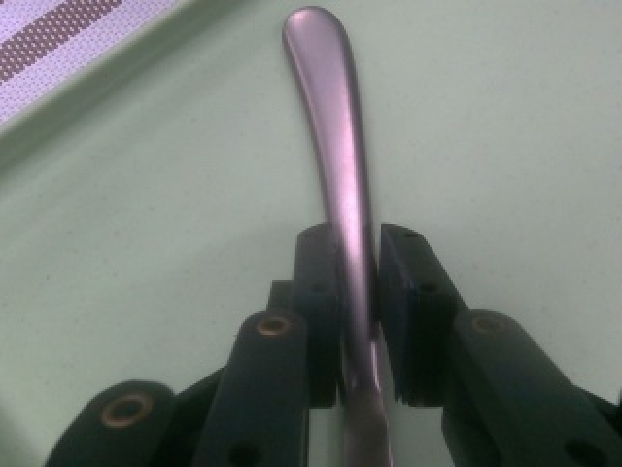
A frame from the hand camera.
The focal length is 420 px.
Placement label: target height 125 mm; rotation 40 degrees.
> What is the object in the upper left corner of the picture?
A woven, striped fabric or mat
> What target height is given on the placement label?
The target height given is 125 mm.
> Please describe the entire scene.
A dark two-jawed gripper extends from the bottom of the view, with a smooth metal utensil handle between its jaws. Beneath them is a pale, lightly speckled green surface with a raised edge. Beyond that edge, a woven material with a dark stripe is visible in the corner.
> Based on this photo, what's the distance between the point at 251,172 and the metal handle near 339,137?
1.1 inches
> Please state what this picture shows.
The picture shows a shiny metal utensil handle positioned between the dark jaws of a gripper, above a pale green surface.
